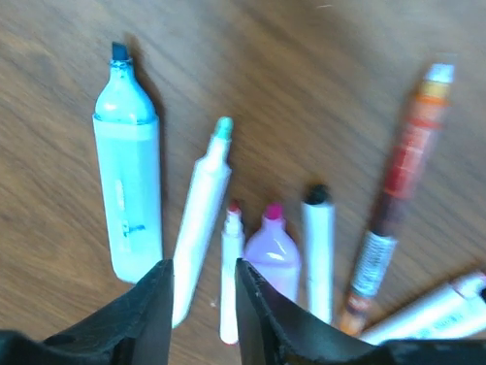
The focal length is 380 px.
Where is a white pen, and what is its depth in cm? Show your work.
Position in the image: (318, 210)
Edges: (306, 254), (333, 254)
Size in the image = 333 - 306 = 27 px
True size ≈ 1.1 cm
Depth = focal length · true size / size in the image = 380 · 1.1 / 27 = 15.5 cm
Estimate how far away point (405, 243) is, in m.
0.155
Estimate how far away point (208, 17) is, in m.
0.120
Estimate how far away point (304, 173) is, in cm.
14.5
